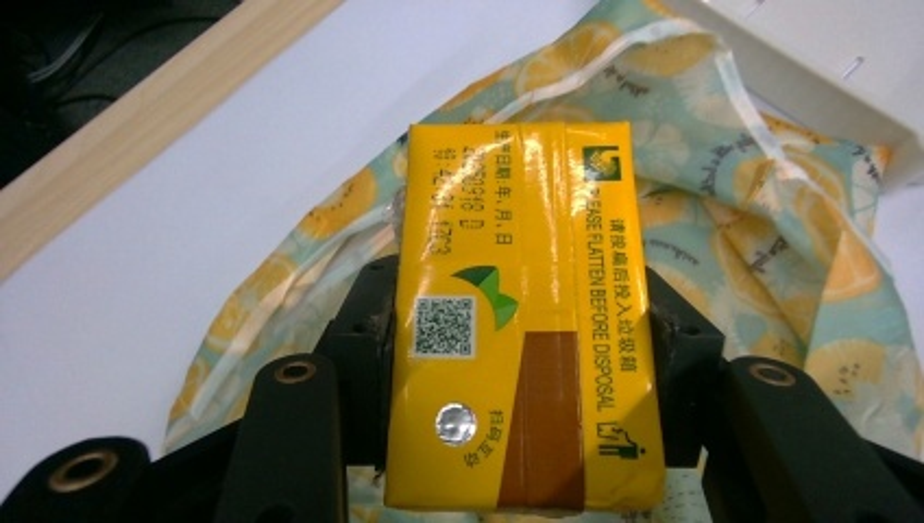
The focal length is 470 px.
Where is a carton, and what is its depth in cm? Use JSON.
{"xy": [526, 317], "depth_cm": 8.0}
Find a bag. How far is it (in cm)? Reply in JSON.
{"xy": [763, 251], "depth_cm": 19.2}
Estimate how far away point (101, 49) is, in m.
1.28
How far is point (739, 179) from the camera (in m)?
0.18
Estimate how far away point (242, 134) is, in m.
0.29
